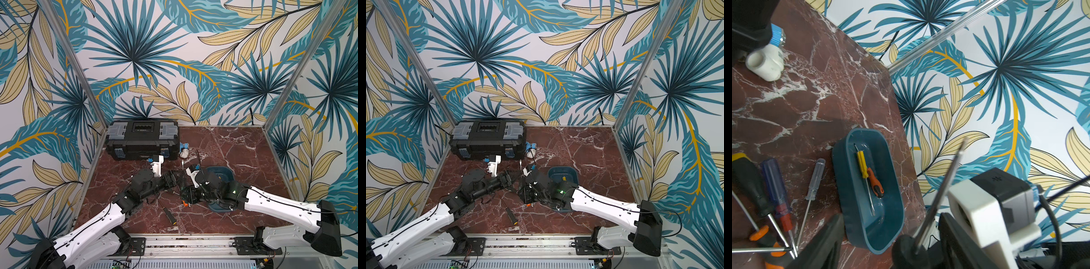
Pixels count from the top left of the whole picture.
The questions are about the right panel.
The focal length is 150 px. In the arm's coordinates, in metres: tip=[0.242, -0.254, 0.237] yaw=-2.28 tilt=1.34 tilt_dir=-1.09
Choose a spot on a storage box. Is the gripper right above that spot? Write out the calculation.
Storage box: at (838, 163)
Spot straight below the gripper: (741, 238)
Error right in the image ≈ 0.091 m
Error up in the image ≈ 0.130 m
Image right, in the arm's axes = (cos(yaw), sin(yaw)) = (cos(-2.28), sin(-2.28)) = (-0.651, -0.759)
Image up, in the arm's axes = (-sin(yaw), cos(yaw)) = (0.759, -0.651)
Move = error right * image right + error up * image up = 0.091 * (-0.651, -0.759) + 0.130 * (0.759, -0.651) = (0.039, -0.154) m
Goal = tip + move = (0.242, -0.254) + (0.039, -0.154) = (0.281, -0.408) m
Distance to move = sqrt(0.039^2 + (-0.154)^2) = 0.159 m
Lined up (within 0.02 m)? 0.159 >= 0.02, so no
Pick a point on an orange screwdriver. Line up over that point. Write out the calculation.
Orange screwdriver: at (875, 184)
Spot straight below the gripper: (741, 238)
Error right in the image ≈ 0.229 m
Error up in the image ≈ 0.131 m
Image right, in the arm's axes = (cos(yaw), sin(yaw)) = (cos(-2.28), sin(-2.28)) = (-0.651, -0.759)
Image up, in the arm's axes = (-sin(yaw), cos(yaw)) = (0.759, -0.651)
Move = error right * image right + error up * image up = 0.229 * (-0.651, -0.759) + 0.131 * (0.759, -0.651) = (-0.050, -0.259) m
Goal = tip + move = (0.242, -0.254) + (-0.050, -0.259) = (0.192, -0.513) m
Distance to move = sqrt((-0.050)^2 + (-0.259)^2) = 0.264 m
Lined up before the move (within 0.02 m)? 0.264 >= 0.02, so no
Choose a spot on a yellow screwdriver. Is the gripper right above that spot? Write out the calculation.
Yellow screwdriver: at (862, 161)
Spot straight below the gripper: (741, 238)
Error right in the image ≈ 0.168 m
Error up in the image ≈ 0.170 m
Image right, in the arm's axes = (cos(yaw), sin(yaw)) = (cos(-2.28), sin(-2.28)) = (-0.651, -0.759)
Image up, in the arm's axes = (-sin(yaw), cos(yaw)) = (0.759, -0.651)
Move = error right * image right + error up * image up = 0.168 * (-0.651, -0.759) + 0.170 * (0.759, -0.651) = (0.020, -0.238) m
Goal = tip + move = (0.242, -0.254) + (0.020, -0.238) = (0.262, -0.492) m
Distance to move = sqrt(0.020^2 + (-0.238)^2) = 0.239 m
Lined up (within 0.02 m)? 0.239 >= 0.02, so no
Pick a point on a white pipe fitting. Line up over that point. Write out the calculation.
White pipe fitting: at (765, 65)
Spot straight below the gripper: (741, 238)
Error right in the image ≈ -0.090 m, ignoring height (the point only appears right of the landing spot because of the viewpoint)
Error up in the image ≈ 0.209 m
Image right, in the arm's axes = (cos(yaw), sin(yaw)) = (cos(-2.28), sin(-2.28)) = (-0.651, -0.759)
Image up, in the arm's axes = (-sin(yaw), cos(yaw)) = (0.759, -0.651)
Move = error right * image right + error up * image up = -0.090 * (-0.651, -0.759) + 0.209 * (0.759, -0.651) = (0.217, -0.068) m
Goal = tip + move = (0.242, -0.254) + (0.217, -0.068) = (0.459, -0.322) m
Distance to move = sqrt(0.217^2 + (-0.068)^2) = 0.227 m
Lined up before the move (within 0.02 m)? 0.227 >= 0.02, so no
